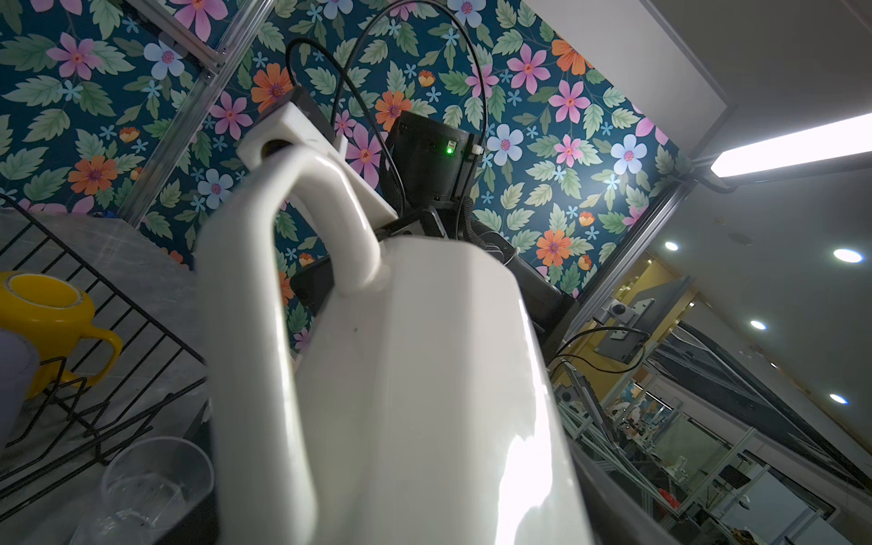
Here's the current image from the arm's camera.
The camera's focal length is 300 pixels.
**Question:** On the screen, to get to the yellow mug located at 65,305, which vertical direction does the dish rack located at 89,426 need to take?
**Answer:** up

**Question:** Is 30 centimetres forward too far, in the sense that the gripper's fingertips would go past the dish rack located at 89,426? (yes/no)
**Answer:** yes

**Question:** To come in line with the stationary gripper, must the dish rack located at 89,426 move to the left? (yes/no)
**Answer:** no

**Question:** If the goal is to move the gripper away from the yellow mug located at 65,305, is the correct sideways direction left or right?
**Answer:** right

**Question:** Moving forward 10 centimetres, would the gripper's fingertips stop short of the yellow mug located at 65,305? (yes/no)
**Answer:** yes

